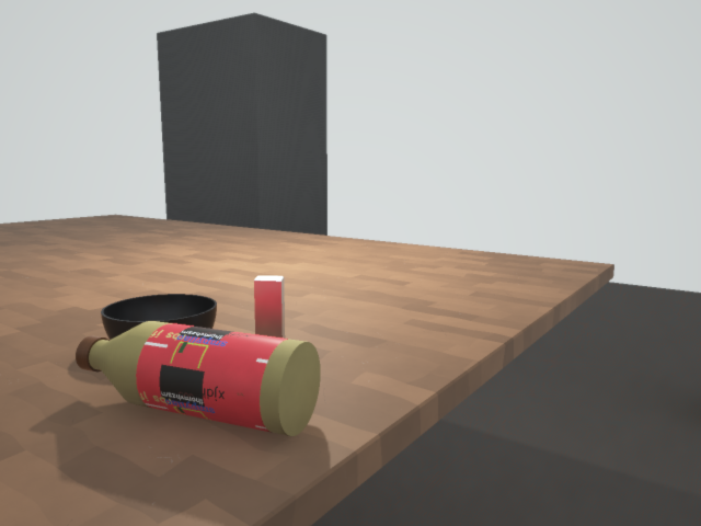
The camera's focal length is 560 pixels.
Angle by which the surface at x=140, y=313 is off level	74 deg
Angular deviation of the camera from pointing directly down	80 deg
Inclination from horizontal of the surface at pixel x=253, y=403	88 deg
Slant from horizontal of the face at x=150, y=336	29 deg
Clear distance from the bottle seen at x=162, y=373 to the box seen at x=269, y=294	93 mm
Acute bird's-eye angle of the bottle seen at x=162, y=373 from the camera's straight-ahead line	69 deg
